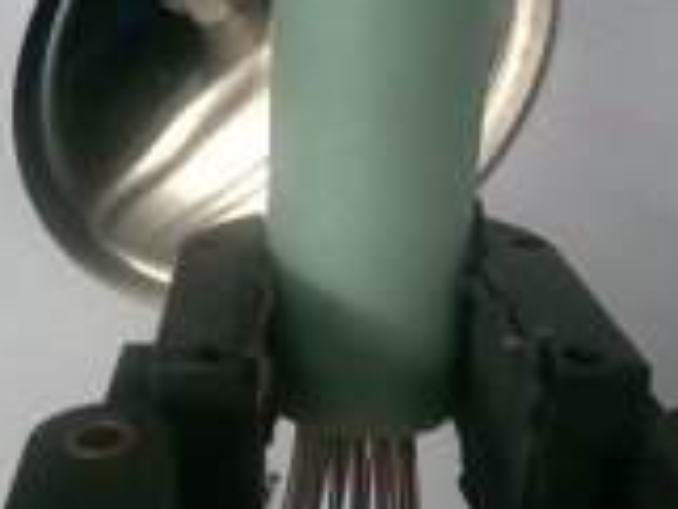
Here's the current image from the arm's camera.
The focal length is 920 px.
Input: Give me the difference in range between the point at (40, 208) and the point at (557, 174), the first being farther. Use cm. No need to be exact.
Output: 4
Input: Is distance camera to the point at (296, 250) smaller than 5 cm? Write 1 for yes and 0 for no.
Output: 0
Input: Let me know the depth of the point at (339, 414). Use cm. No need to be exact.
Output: 10
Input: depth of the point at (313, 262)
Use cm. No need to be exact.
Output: 9
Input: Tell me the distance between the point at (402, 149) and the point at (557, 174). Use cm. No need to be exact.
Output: 11
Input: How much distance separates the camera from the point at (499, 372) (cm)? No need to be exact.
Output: 9
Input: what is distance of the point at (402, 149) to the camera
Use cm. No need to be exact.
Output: 9
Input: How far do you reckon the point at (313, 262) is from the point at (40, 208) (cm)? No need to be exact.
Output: 16
